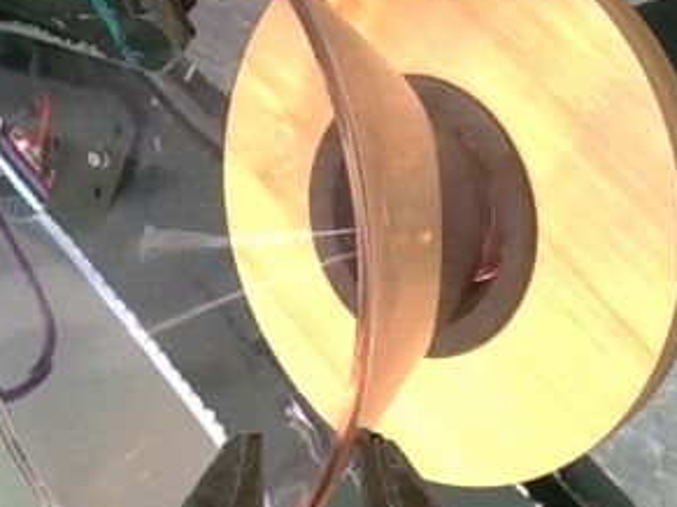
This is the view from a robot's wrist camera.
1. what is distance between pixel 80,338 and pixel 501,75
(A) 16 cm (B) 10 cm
B
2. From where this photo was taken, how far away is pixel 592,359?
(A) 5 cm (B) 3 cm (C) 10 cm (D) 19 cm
D
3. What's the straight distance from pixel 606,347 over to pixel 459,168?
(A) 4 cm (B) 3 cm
A
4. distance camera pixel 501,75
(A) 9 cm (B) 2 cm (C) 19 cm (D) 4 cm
C
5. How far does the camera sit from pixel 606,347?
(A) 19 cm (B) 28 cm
A
